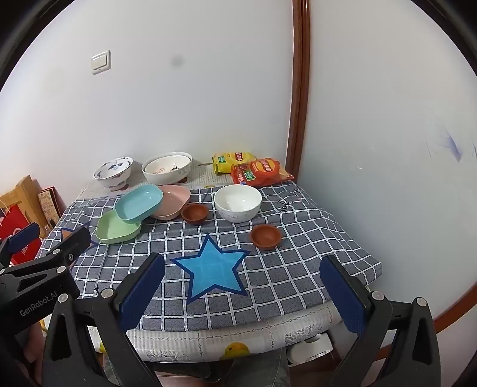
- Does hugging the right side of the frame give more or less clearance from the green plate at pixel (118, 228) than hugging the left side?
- More
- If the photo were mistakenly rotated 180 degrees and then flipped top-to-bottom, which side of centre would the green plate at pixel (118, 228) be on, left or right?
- Right
